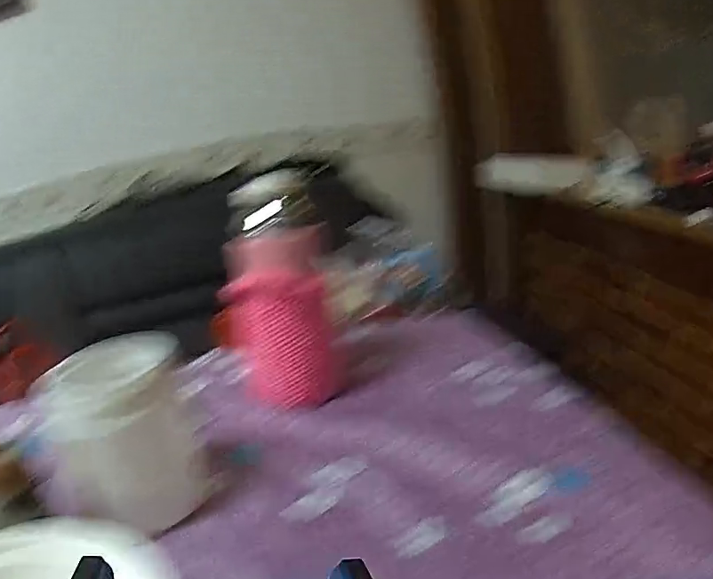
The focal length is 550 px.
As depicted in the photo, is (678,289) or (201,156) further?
(201,156)

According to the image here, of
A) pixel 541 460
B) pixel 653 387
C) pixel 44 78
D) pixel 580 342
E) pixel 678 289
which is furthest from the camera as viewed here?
pixel 44 78

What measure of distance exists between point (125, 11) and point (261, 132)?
0.56 metres

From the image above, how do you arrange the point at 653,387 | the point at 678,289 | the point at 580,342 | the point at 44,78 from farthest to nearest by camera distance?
1. the point at 44,78
2. the point at 580,342
3. the point at 653,387
4. the point at 678,289

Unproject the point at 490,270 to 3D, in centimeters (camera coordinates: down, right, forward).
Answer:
(-6.9, 39.5, 158.3)

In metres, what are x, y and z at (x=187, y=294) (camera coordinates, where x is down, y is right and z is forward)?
(0.006, -0.421, 1.328)

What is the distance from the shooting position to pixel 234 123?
5.159ft

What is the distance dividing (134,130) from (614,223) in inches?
49.49

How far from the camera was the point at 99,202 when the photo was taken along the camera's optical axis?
144.6cm

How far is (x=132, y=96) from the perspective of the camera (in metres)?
1.44

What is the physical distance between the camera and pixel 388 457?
36.9 centimetres

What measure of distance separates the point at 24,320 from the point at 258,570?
1.18m

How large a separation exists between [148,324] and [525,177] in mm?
958

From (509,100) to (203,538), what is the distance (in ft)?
4.25

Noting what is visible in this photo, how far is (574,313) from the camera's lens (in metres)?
1.14

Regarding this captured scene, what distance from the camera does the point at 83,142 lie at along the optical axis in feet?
4.62

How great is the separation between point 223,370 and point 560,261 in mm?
896

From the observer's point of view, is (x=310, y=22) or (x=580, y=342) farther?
(x=310, y=22)

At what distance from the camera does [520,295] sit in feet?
4.51

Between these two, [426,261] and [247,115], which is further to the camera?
[247,115]

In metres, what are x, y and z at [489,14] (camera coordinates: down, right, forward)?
(-0.720, 0.377, 1.264)

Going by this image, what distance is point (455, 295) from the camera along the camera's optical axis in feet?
4.06

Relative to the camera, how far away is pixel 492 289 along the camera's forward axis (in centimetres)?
159.5
